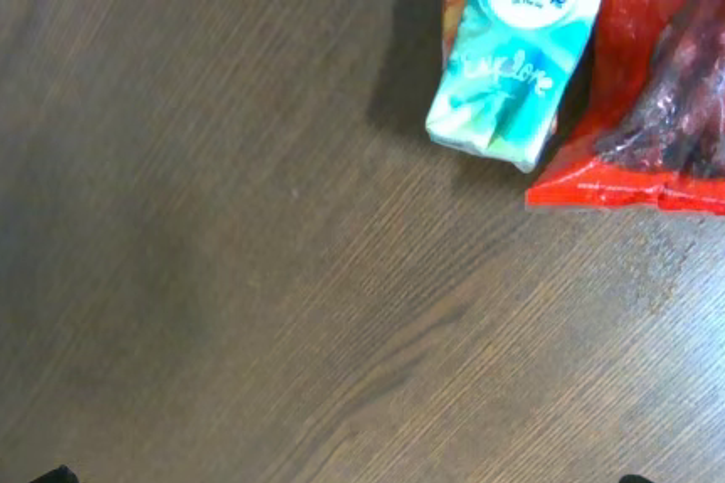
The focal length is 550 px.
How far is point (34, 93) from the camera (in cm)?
34.5
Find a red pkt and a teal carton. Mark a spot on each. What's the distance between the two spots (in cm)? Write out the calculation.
Red pkt: at (678, 125), depth ~ 22.0 cm
Teal carton: at (508, 68), depth ~ 23.4 cm
Gap across the image ~ 7.1 cm
Depth gap = 23.4 - 22.0 = 1.4 cm
Total distance = sqrt(gap across the image**2 + depth gap**2) = sqrt(7.1**2 + 1.4**2) = 7.2 cm
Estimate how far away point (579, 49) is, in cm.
22.8
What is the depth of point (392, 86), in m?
0.296
